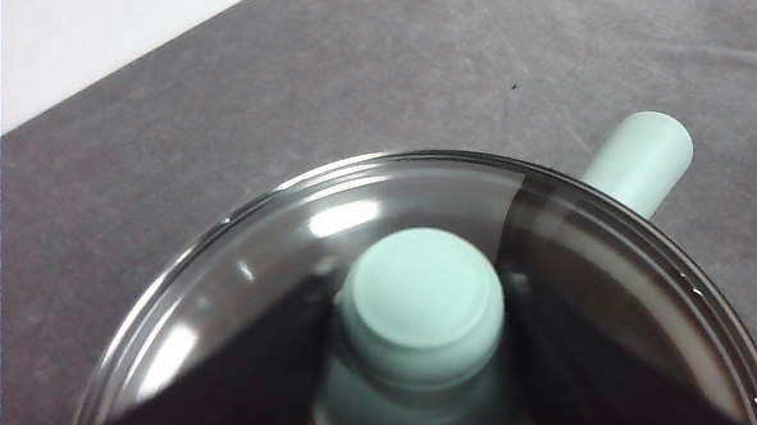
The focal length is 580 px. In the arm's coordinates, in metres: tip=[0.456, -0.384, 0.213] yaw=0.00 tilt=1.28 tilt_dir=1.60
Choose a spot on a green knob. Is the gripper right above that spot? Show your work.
Green knob: at (425, 301)
Going straight down, the gripper lands at: (424, 281)
Gap right in the image ≈ 0.001 m
Gap up in the image ≈ -0.014 m
Image right, in the arm's axes = (cos(yaw), sin(yaw)) = (cos(0.00), sin(0.00)) = (1.000, 0.000)
Image up, in the arm's axes = (-sin(yaw), cos(yaw)) = (0.000, 1.000)
Move = gap right · image right + gap up · image up = 0.001 · (1.000, 0.000) + (-0.014) · (0.000, 1.000) = (0.001, -0.014) m
Goal = tip + move = (0.456, -0.384) + (0.001, -0.014) = (0.457, -0.398) m
Distance to move = √(0.001² + (-0.014)²) = 0.014 m
Lined up (within 0.02 m)? 0.014 < 0.02, so yes
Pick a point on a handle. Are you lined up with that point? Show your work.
Handle: at (641, 160)
Going straight down, the gripper lands at: (424, 281)
Gap right in the image ≈ 0.079 m
Gap up in the image ≈ 0.092 m
Image right, in the arm's axes = (cos(yaw), sin(yaw)) = (cos(0.00), sin(0.00)) = (1.000, 0.000)
Image up, in the arm's axes = (-sin(yaw), cos(yaw)) = (0.000, 1.000)
Move = gap right · image right + gap up · image up = 0.079 · (1.000, 0.000) + 0.092 · (0.000, 1.000) = (0.079, 0.092) m
Goal = tip + move = (0.456, -0.384) + (0.079, 0.092) = (0.535, -0.292) m
Distance to move = √(0.079² + 0.092²) = 0.121 m
Lined up (within 0.02 m)? 0.121 ≥ 0.02, so no
